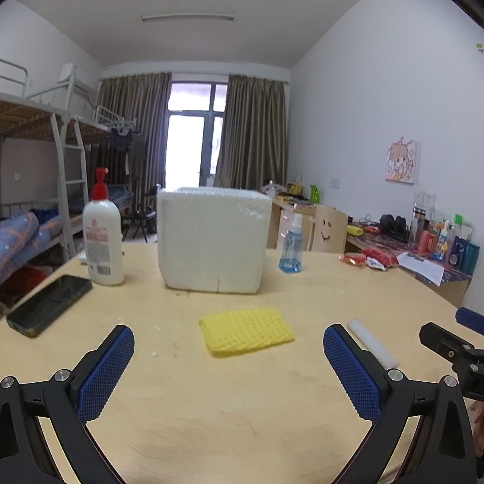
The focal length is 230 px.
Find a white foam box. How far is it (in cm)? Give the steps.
Pixel: (213, 238)
Edges: (156, 236), (267, 243)
Size in pixels = √((267 − 156)² + (243 − 236)²) = 111 px
Real size ≈ 17.2 cm
Depth = focal length × real size / size in pixels = 230 × 17.2 / 111 = 35.6 cm
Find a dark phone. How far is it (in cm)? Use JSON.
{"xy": [50, 299], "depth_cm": 27.2}
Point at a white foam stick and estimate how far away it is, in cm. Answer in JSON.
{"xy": [371, 342], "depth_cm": 25.5}
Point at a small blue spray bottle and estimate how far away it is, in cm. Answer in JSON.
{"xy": [292, 245], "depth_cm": 47.2}
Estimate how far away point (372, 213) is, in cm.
148.1
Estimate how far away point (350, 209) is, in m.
1.784
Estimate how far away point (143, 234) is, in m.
3.038
